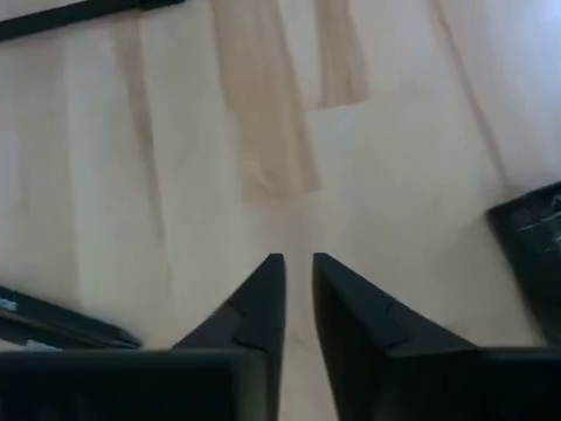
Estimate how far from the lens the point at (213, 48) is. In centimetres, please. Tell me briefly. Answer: Seen from the camera, the point at (213, 48) lies at a depth of 22.8 centimetres.
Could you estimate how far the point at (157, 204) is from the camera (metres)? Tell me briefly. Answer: The point at (157, 204) is at a depth of 0.203 metres.
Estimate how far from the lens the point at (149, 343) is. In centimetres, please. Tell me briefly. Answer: The camera is separated from the point at (149, 343) by 18.6 centimetres.
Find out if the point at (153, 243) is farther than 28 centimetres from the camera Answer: no
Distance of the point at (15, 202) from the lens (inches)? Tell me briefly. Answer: The camera sees the point at (15, 202) at a depth of 7.9 inches.
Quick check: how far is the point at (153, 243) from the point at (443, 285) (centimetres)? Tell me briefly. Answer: The 3D distance between the point at (153, 243) and the point at (443, 285) comes to 15.2 centimetres.
